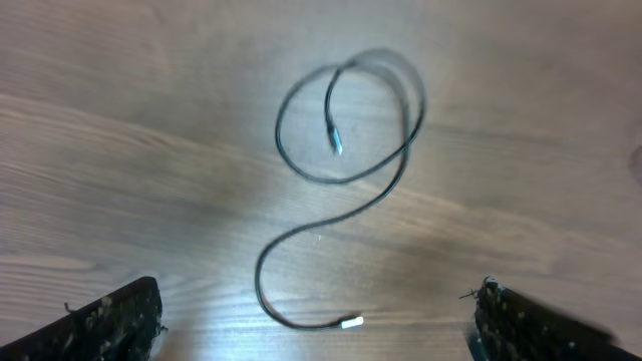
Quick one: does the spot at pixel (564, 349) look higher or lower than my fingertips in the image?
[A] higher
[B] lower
B
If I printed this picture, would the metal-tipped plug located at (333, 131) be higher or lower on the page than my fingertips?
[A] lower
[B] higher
B
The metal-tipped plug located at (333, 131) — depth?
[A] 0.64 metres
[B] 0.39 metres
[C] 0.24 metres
B
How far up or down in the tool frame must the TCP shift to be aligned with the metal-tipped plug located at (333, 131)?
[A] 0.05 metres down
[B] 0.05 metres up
A
